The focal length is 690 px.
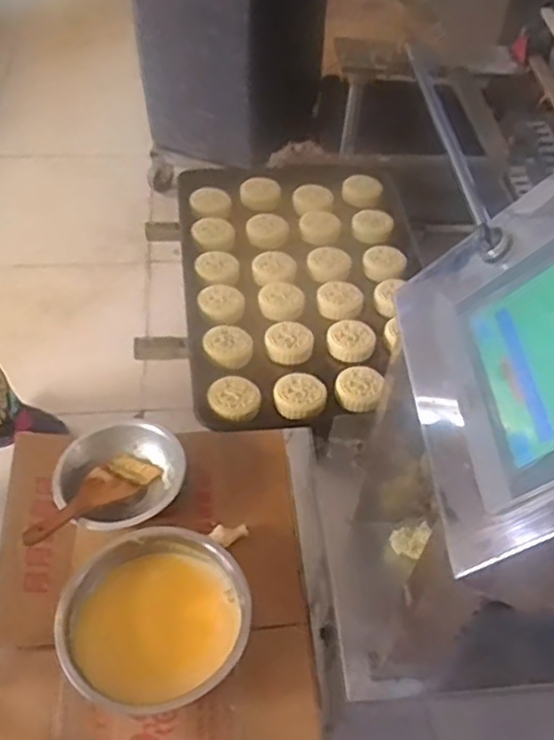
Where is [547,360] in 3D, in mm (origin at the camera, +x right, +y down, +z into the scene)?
(200, -7, 504)

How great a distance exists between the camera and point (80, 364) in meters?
1.953

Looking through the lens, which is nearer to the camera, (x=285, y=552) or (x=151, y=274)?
(x=285, y=552)

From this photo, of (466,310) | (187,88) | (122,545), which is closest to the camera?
(466,310)

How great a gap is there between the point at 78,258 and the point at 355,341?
153.2 centimetres

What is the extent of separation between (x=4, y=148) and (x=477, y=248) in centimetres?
242.3

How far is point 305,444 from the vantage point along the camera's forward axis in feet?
3.238

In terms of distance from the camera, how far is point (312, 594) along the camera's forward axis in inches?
36.88

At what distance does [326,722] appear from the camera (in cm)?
95.2

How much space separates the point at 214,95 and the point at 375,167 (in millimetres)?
985

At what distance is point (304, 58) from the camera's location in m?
2.383

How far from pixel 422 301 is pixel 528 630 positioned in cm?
44.0

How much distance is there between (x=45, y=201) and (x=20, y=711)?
196.8cm

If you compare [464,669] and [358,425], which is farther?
[358,425]

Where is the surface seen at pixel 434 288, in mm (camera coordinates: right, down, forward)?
(144, -73, 632)

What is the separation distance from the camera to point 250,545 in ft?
3.226

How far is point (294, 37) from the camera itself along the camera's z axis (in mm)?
2320

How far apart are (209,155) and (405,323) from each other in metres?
1.775

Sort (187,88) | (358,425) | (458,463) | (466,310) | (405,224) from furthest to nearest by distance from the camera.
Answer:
(187,88) → (405,224) → (358,425) → (466,310) → (458,463)

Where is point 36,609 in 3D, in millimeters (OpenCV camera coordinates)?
(-315, 313, 880)

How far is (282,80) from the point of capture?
246.8 cm

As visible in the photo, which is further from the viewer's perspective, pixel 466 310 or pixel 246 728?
pixel 246 728

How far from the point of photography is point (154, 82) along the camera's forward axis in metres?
2.173
